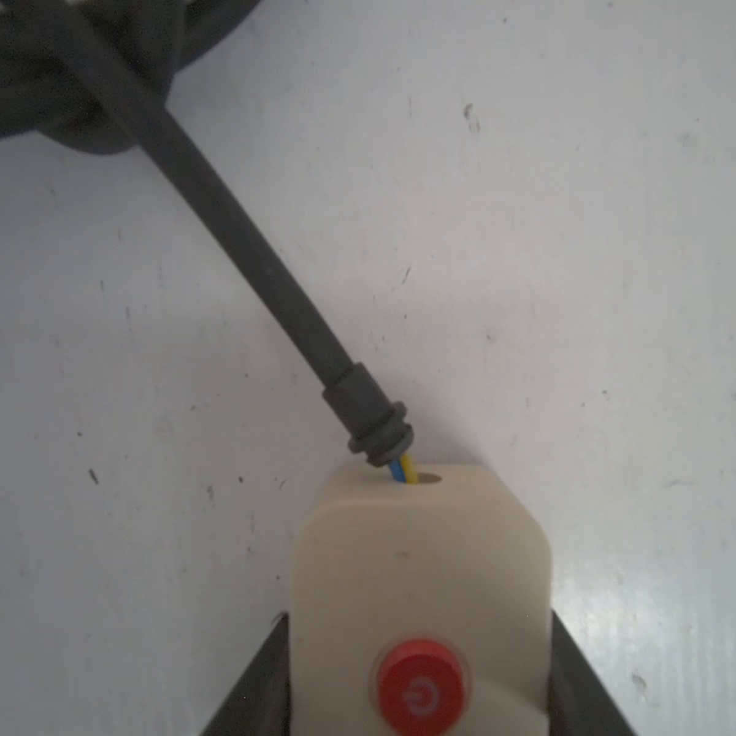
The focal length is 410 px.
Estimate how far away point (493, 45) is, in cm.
9.9
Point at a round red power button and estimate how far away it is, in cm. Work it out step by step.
Pixel: (419, 676)
Endpoints: (378, 687), (465, 687)
Apparent size = 465 - 378 = 87 px
Real size: about 1.4 cm
Depth = focal length * real size / apparent size = 410 * 1.4 / 87 = 6.6 cm
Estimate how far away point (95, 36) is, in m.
0.07
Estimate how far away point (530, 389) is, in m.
0.10
